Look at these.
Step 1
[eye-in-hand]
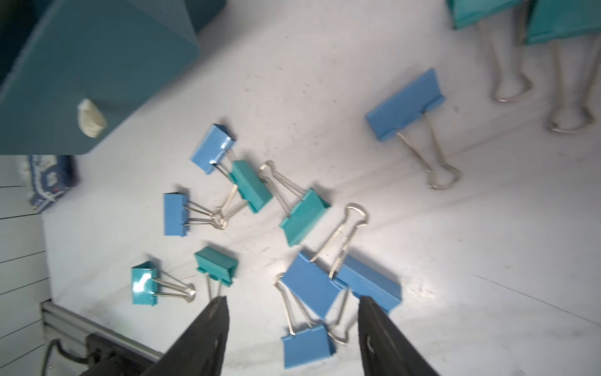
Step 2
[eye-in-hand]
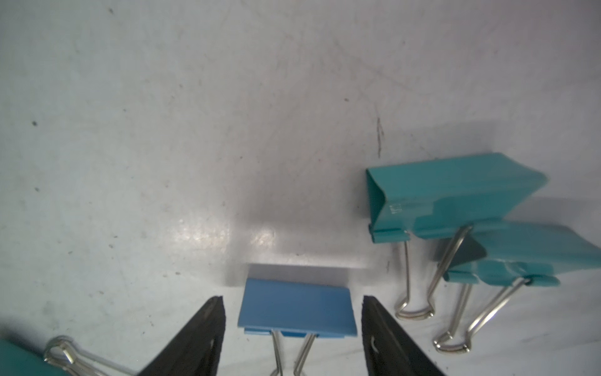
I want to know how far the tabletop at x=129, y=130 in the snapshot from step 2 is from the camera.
The range from the camera to the tabletop at x=129, y=130 in the snapshot from step 2 is 7.8 cm.

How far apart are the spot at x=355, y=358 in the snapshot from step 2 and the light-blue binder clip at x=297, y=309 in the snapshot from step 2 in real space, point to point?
The estimated distance from the light-blue binder clip at x=297, y=309 in the snapshot from step 2 to the spot at x=355, y=358 in the snapshot from step 2 is 6.1 cm.

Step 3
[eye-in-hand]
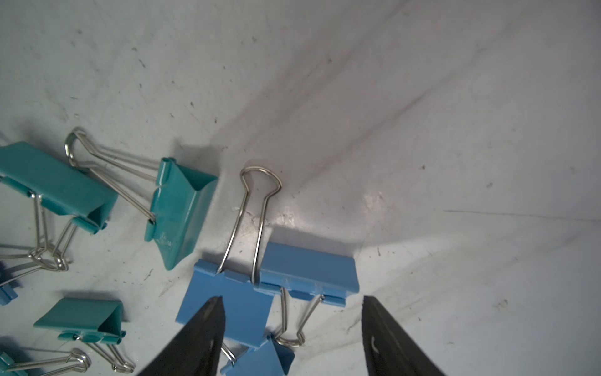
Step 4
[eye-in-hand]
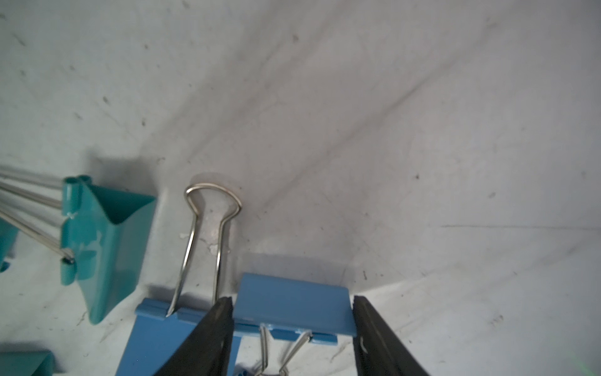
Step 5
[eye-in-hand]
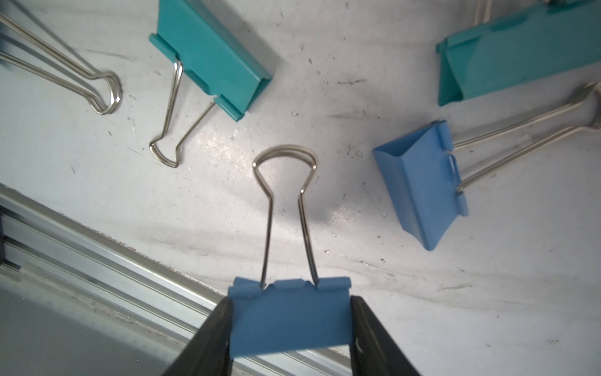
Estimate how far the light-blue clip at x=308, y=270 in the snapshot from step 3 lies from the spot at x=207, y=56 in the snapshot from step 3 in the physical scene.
The real-world distance between the spot at x=207, y=56 in the snapshot from step 3 and the light-blue clip at x=308, y=270 in the snapshot from step 3 is approximately 10.3 cm.

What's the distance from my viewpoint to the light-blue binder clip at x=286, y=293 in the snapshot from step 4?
Looking through the camera, the light-blue binder clip at x=286, y=293 in the snapshot from step 4 is about 9.1 cm away.

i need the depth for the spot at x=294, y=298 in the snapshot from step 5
The depth of the spot at x=294, y=298 in the snapshot from step 5 is 8.6 cm.

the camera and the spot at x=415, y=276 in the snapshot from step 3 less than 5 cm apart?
no

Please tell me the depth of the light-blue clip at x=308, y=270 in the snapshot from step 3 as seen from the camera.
The light-blue clip at x=308, y=270 in the snapshot from step 3 is at a depth of 10.8 cm.

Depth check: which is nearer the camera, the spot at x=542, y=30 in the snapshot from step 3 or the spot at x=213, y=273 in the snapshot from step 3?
Between the spot at x=542, y=30 in the snapshot from step 3 and the spot at x=213, y=273 in the snapshot from step 3, the one closer to the camera is the spot at x=542, y=30 in the snapshot from step 3.

